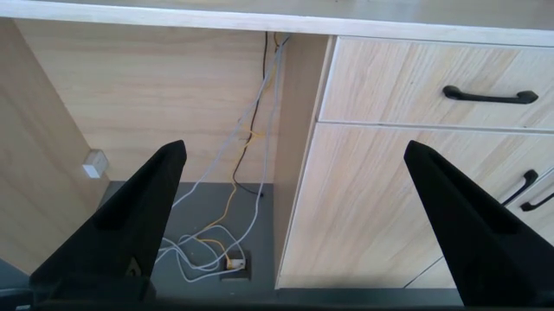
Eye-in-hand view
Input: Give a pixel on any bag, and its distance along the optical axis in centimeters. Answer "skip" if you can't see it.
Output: skip
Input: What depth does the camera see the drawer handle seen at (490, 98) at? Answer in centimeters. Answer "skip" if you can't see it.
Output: 35 cm
